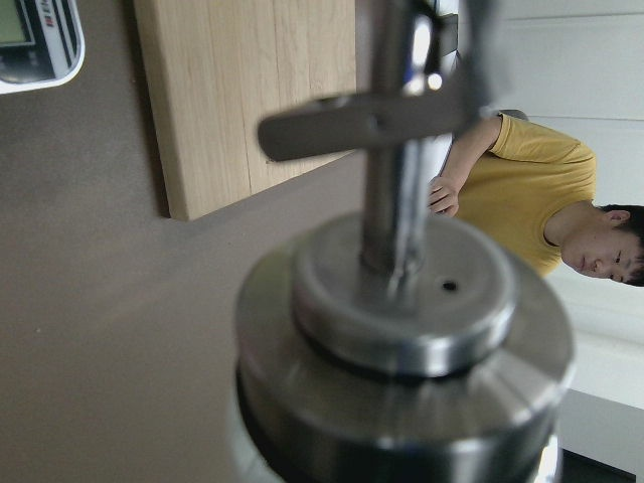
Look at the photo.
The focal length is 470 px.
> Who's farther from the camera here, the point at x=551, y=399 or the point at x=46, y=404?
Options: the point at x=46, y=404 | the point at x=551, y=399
the point at x=46, y=404
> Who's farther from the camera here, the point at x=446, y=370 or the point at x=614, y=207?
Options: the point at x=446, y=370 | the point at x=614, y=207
the point at x=614, y=207
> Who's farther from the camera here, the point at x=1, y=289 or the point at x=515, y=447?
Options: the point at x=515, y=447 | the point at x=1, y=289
the point at x=1, y=289
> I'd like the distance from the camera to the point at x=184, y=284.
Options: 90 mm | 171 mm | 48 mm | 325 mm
325 mm
